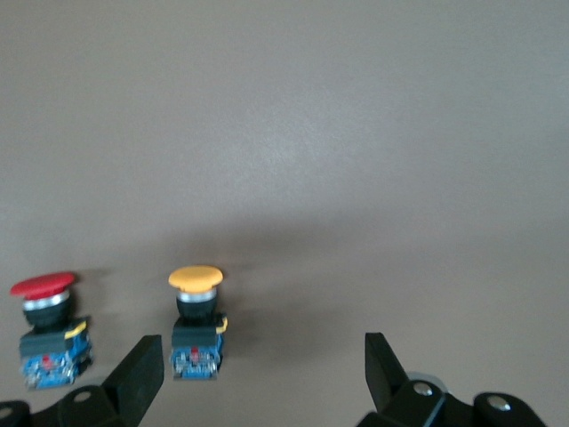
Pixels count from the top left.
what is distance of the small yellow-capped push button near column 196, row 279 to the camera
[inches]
9.7 in
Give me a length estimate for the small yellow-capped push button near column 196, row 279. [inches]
1.5 in
